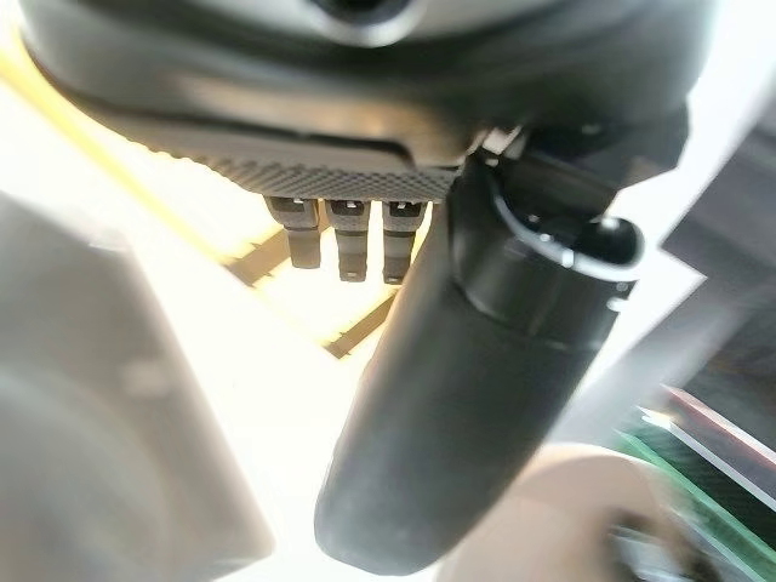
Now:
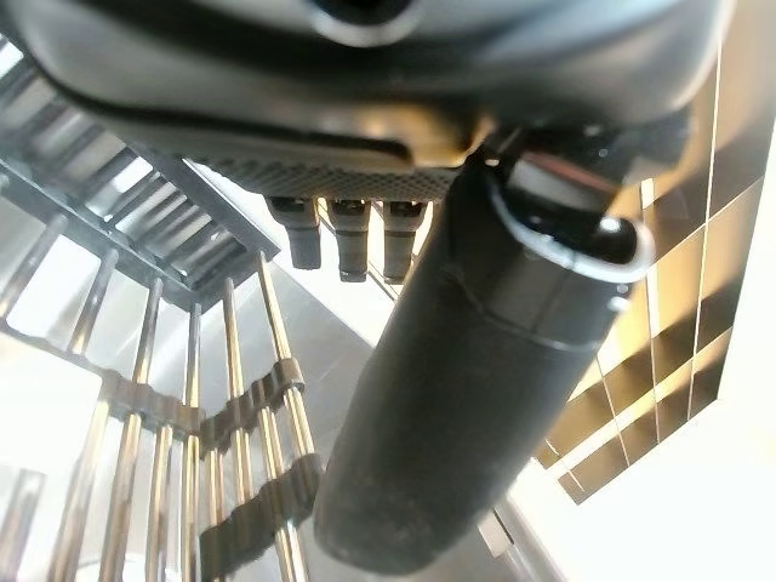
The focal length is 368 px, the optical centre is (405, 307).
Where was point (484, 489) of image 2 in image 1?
on the gripper
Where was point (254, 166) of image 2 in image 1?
on the gripper
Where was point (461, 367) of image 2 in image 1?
on the gripper
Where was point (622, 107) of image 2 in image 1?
on the gripper
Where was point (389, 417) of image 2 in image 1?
on the gripper
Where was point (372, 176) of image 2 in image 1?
on the gripper
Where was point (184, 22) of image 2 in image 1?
on the gripper
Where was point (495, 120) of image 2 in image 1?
on the gripper
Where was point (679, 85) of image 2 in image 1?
on the gripper
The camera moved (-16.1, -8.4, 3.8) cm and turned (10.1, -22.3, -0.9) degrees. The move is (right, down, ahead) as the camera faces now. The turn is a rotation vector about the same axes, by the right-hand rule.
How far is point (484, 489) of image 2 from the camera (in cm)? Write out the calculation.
In image 1: it moves with the camera, so can't triangulate
Depth ≈ 7.3 cm
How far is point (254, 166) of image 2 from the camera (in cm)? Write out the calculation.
In image 1: it moves with the camera, so can't triangulate
Depth ≈ 6.8 cm
